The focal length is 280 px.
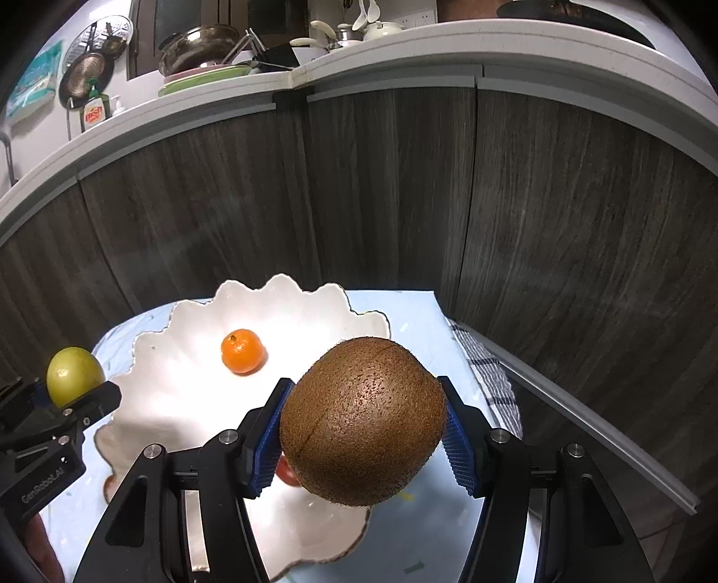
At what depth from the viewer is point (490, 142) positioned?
220 millimetres

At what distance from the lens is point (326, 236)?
22.75 inches

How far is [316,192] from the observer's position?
53.0 centimetres

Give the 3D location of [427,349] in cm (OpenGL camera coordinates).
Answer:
(6.8, -4.3, -28.0)

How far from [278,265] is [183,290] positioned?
223mm

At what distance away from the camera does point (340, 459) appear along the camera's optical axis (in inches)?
2.65

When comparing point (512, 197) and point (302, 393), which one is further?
point (512, 197)

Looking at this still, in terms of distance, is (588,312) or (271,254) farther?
(271,254)

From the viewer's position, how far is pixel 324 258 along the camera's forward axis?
63.1cm

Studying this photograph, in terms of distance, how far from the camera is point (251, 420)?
0.080 meters

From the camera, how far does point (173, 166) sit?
1.137ft

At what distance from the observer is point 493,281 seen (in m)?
0.301

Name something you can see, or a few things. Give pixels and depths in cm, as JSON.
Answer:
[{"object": "brown kiwi", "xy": [363, 421], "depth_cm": 7.0}, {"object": "checked towel", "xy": [489, 376], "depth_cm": 25.3}, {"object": "orange", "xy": [242, 351], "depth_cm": 25.1}]

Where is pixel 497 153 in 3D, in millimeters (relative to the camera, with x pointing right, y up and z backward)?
(135, 155, -221)

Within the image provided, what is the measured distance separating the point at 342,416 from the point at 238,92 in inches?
20.54

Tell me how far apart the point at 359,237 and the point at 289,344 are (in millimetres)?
271

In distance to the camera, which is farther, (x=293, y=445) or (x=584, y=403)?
(x=584, y=403)

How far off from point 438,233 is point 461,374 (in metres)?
0.184
